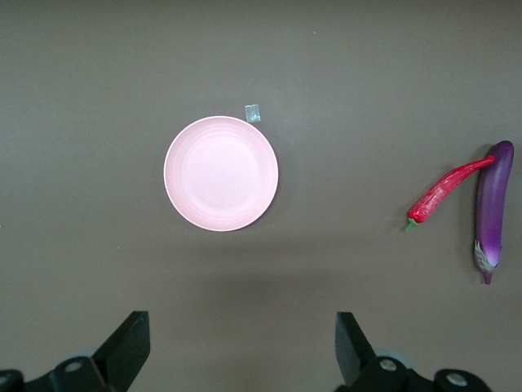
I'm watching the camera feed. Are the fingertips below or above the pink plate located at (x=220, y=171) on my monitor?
below
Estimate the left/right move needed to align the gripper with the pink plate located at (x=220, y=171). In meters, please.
0.066 meters to the left
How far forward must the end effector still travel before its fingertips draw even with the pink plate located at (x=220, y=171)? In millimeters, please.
400 millimeters
